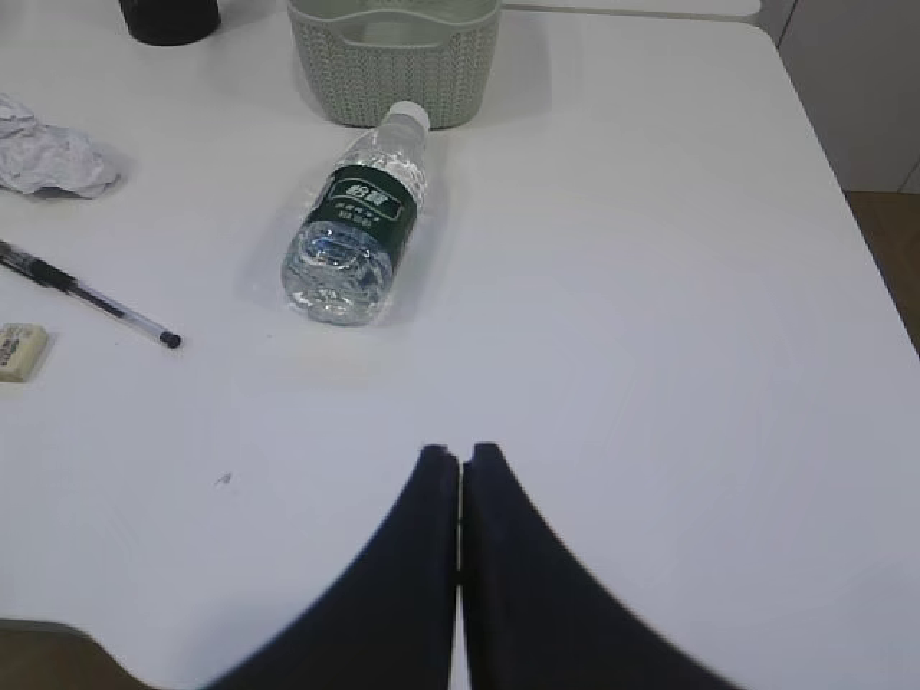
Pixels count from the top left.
The three-part move needed to put the fingertips on the basket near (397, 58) is 3.3 cm left, 3.4 cm up and 42.3 cm forward.
Straight-line range from the fingertips to the pen: 37.9 cm.
The horizontal offset in the image from the tool tip to the eraser is 23.4 cm left.
The fingertips would draw level with the bottle after a forward move of 28.6 cm.
Relative to the gripper, the bottle is on the left.
Looking through the camera, the eraser is about 38.8 cm away.
